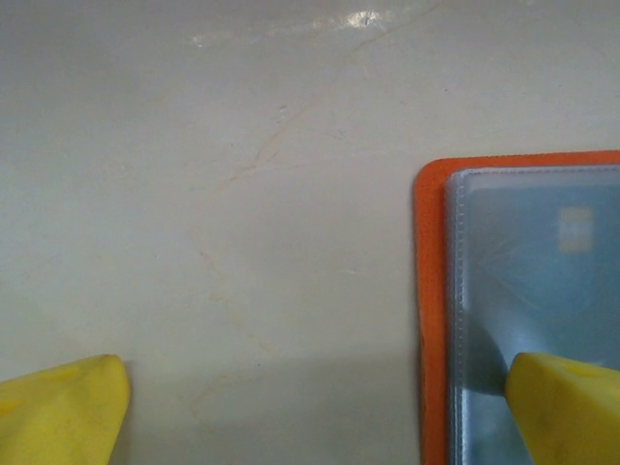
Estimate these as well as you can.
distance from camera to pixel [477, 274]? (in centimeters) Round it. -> Pixel [477, 274] has a depth from the camera of 10 cm.
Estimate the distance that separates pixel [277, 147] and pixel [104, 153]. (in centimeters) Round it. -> The actual distance between pixel [277, 147] and pixel [104, 153] is close to 4 cm.
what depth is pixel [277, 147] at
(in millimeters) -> Pixel [277, 147] sits 96 mm from the camera.
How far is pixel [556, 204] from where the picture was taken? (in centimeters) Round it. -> Pixel [556, 204] sits 9 cm from the camera.
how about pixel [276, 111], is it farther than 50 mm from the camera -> Yes
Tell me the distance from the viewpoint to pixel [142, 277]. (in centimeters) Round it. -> The estimated depth of pixel [142, 277] from the camera is 10 cm.
